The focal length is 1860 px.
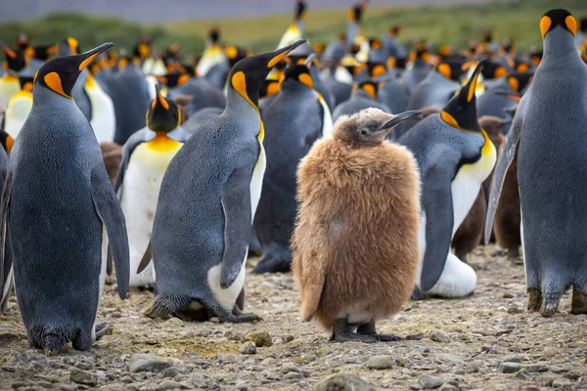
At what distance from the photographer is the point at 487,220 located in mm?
9883

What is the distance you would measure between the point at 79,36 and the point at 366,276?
52664 millimetres

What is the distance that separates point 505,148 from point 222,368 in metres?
2.93

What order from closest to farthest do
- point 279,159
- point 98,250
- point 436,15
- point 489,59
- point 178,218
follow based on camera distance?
point 98,250
point 178,218
point 279,159
point 489,59
point 436,15

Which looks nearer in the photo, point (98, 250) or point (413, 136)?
point (98, 250)

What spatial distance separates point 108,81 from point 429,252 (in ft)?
53.3

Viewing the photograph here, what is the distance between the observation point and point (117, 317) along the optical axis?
1001cm

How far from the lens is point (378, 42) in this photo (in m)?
42.7

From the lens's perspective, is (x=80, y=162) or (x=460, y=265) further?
(x=460, y=265)

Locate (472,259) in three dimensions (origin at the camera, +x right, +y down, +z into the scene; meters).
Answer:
(1.33, 0.48, 13.81)

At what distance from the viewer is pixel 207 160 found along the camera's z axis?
394 inches

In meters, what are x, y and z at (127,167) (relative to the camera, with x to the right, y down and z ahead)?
(-1.06, -0.18, 11.84)

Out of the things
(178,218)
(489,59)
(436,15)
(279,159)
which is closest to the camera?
(178,218)

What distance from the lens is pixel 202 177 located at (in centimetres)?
995

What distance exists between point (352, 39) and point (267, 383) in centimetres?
4376

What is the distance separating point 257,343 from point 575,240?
1.71 meters

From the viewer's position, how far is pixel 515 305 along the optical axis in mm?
9797

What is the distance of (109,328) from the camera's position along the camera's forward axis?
8.86m

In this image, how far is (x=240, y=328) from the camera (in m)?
9.43

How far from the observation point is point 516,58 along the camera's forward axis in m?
36.2

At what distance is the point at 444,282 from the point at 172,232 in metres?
1.83

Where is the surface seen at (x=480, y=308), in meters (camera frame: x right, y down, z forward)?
(1.02, 0.62, 10.12)
